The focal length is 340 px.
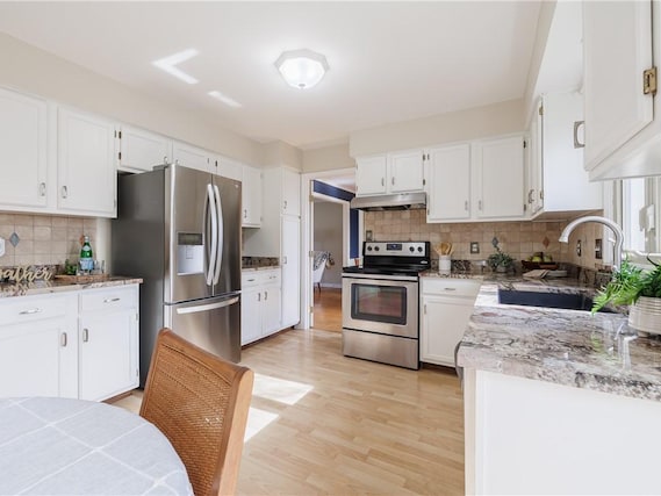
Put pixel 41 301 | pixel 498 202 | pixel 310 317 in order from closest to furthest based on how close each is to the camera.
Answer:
pixel 41 301 < pixel 498 202 < pixel 310 317

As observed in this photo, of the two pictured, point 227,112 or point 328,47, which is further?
point 227,112

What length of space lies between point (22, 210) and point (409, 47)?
8.53ft

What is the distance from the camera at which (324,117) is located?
10.8 feet

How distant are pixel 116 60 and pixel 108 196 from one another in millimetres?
935

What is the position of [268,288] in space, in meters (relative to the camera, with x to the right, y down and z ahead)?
(-0.69, 0.45, 3.81)

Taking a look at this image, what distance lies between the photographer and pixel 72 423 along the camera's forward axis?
0.73m

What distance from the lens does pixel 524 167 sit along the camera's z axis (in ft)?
9.66

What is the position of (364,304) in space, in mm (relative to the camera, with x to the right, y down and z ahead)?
(313, 534, 3253)

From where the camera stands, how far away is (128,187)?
2.60 metres

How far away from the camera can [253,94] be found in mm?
2793

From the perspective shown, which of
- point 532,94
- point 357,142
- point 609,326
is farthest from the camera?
point 357,142

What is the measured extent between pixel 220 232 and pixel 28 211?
4.07 ft

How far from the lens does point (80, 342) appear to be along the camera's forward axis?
82.3 inches

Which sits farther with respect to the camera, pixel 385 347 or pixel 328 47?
pixel 385 347

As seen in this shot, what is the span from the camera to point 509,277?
283cm

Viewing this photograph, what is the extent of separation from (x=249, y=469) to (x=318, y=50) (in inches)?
94.9

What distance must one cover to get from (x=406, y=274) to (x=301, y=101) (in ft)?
5.75

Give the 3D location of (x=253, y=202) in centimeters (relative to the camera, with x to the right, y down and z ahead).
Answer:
(-90, -53, 399)

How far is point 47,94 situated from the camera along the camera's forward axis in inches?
83.6

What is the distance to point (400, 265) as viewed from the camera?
3.67 metres

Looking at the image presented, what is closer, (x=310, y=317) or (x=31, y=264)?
(x=31, y=264)

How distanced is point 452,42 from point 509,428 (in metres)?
2.15
